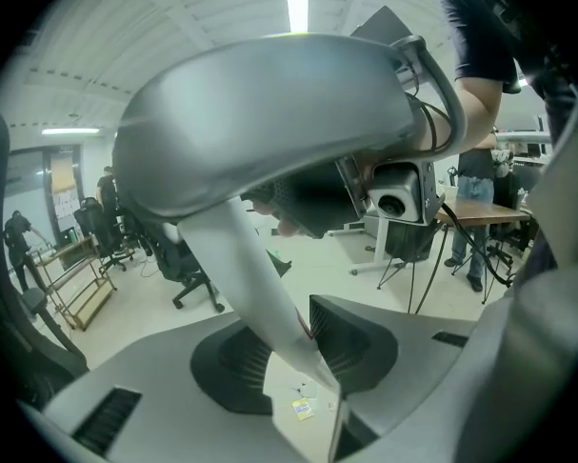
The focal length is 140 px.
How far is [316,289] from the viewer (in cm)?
117.8

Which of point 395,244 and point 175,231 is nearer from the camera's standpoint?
point 175,231

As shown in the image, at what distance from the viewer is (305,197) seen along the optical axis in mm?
106

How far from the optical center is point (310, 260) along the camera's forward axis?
1.588 metres

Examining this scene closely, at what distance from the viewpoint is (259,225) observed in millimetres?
1515

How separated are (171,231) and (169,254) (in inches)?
5.88

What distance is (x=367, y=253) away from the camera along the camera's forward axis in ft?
5.179

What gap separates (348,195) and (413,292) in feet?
4.601

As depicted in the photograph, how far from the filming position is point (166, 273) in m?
0.787

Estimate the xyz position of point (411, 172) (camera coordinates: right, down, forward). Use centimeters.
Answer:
(8.6, -4.0, 7.7)

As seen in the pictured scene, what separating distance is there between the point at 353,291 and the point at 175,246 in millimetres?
1362

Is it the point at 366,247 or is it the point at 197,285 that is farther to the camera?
the point at 366,247

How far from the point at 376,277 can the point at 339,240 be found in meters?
0.858

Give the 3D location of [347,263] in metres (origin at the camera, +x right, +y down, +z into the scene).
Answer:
(0.620, 0.346, 1.459)

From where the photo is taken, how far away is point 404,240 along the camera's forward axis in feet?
3.950

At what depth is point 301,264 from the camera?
60.71 inches

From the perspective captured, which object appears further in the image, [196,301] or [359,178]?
[196,301]
